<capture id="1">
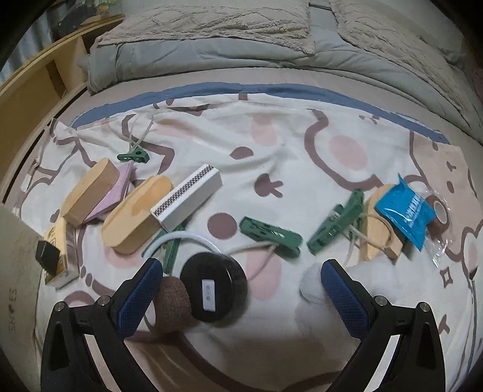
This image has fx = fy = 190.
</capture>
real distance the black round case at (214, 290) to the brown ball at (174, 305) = 27 mm
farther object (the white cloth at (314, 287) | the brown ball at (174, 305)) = the white cloth
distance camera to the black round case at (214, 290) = 106 mm
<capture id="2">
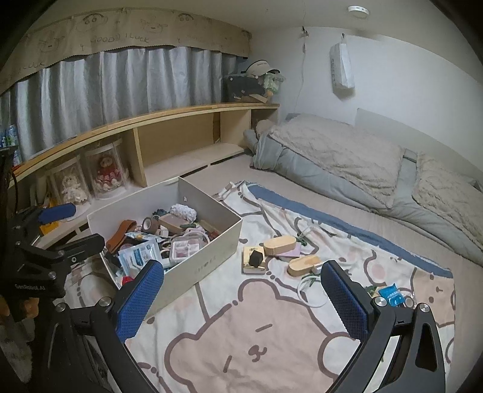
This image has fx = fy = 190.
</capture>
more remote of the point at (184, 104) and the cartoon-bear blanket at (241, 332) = the point at (184, 104)
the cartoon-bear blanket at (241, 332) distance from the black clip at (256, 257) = 172 mm
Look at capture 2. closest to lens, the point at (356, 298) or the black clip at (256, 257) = the point at (356, 298)
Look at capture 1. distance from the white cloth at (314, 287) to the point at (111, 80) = 718 mm
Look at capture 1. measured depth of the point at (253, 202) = 159 mm
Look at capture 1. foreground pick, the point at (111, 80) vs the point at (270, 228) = the point at (270, 228)
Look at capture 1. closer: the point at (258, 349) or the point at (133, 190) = the point at (258, 349)
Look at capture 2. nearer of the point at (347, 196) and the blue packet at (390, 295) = the blue packet at (390, 295)
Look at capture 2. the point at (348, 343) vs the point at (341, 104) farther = the point at (341, 104)
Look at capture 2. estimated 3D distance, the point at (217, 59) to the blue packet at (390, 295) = 1460 mm
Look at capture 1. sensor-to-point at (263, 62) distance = 377 mm
